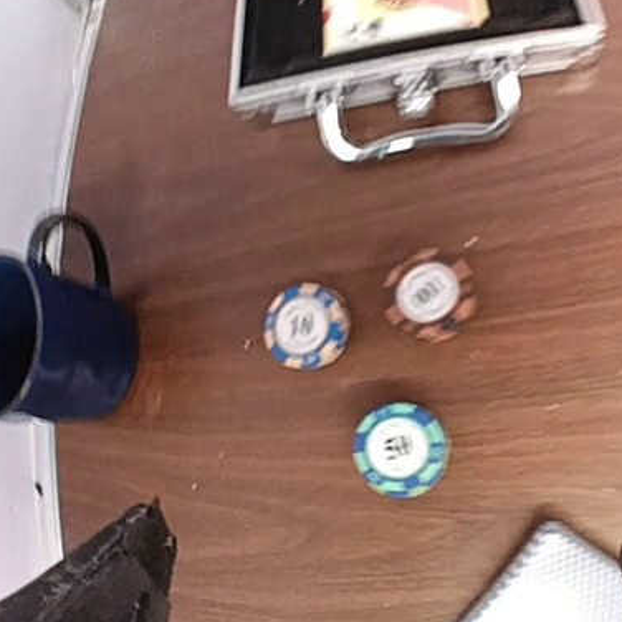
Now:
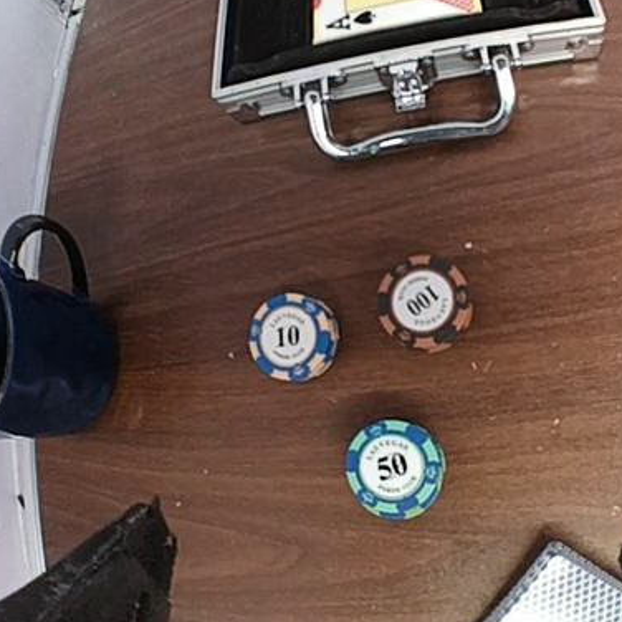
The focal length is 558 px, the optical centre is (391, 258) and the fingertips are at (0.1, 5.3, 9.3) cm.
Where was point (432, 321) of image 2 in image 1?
[435, 313]
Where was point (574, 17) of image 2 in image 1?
[572, 25]
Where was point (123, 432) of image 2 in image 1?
[142, 418]
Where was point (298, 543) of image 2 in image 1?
[308, 522]
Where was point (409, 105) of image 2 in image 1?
[412, 114]
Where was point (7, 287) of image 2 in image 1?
[36, 280]
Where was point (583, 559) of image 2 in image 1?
[578, 538]
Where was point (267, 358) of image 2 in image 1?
[280, 347]
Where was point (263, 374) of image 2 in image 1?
[277, 363]
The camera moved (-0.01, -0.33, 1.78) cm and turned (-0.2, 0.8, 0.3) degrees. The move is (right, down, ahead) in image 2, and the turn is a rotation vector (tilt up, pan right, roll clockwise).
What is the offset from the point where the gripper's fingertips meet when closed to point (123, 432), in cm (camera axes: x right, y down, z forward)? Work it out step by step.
In image 1: (142, 418)
Lens distortion: too large to triangulate
Depth ≈ 27.6 cm
Right of the camera ≈ -14.9 cm
Down from the camera ≈ 9.7 cm
From the fingertips = (right, down, depth) - fingertips = (-14.9, 9.7, 27.6) - (0.1, 5.3, 9.3) = (-15.0, 4.4, 18.3) cm
Between the fingers? no
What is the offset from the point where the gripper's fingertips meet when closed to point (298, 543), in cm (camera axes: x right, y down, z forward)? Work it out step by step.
In image 1: (308, 522)
Lens distortion: too large to triangulate
Depth ≈ 24.1 cm
Right of the camera ≈ -4.4 cm
Down from the camera ≈ 13.7 cm
From the fingertips = (right, down, depth) - fingertips = (-4.4, 13.7, 24.1) - (0.1, 5.3, 9.3) = (-4.5, 8.4, 14.8) cm
Between the fingers? no
